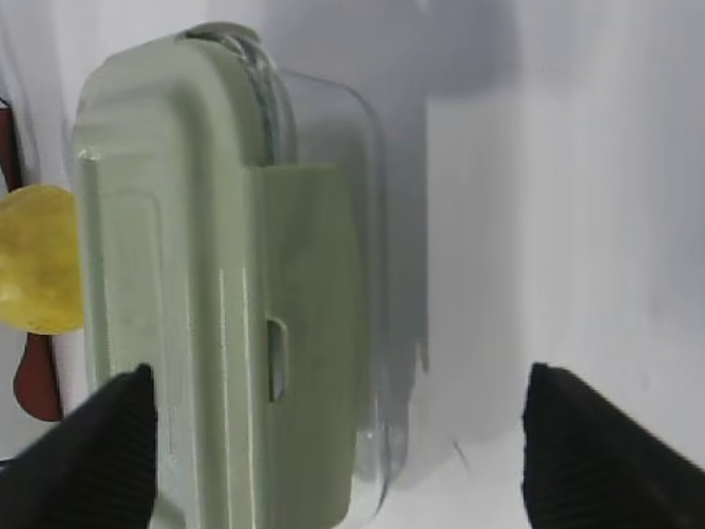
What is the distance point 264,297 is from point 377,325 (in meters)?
0.061

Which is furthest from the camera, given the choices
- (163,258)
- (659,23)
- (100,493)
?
(163,258)

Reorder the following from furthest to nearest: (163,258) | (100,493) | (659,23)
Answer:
(163,258), (659,23), (100,493)

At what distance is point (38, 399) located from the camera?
44.6 cm

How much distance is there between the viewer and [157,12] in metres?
0.291

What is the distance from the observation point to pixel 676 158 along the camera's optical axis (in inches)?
5.35

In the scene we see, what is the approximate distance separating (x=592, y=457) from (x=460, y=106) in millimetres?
104

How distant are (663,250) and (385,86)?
3.46 inches

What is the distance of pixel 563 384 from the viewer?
4.23 inches

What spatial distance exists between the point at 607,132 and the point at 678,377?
0.166 feet

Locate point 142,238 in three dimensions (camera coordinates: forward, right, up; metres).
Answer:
(0.182, -0.054, 0.007)

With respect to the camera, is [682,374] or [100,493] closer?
[100,493]

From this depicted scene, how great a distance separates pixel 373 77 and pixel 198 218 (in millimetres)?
70

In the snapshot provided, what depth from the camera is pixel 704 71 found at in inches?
5.13

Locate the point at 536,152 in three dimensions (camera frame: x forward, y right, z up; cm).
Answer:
(16.0, 4.1, 2.5)

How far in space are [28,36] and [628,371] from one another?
408 millimetres

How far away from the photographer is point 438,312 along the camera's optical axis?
0.619 ft

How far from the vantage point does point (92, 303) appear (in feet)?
0.700

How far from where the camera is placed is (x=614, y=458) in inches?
3.46

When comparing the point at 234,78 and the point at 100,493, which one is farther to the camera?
the point at 234,78

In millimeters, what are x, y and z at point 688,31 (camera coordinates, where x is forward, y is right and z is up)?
(131, 61, 43)

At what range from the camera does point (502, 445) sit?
0.177 m

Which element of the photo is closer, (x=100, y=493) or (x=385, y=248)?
(x=100, y=493)
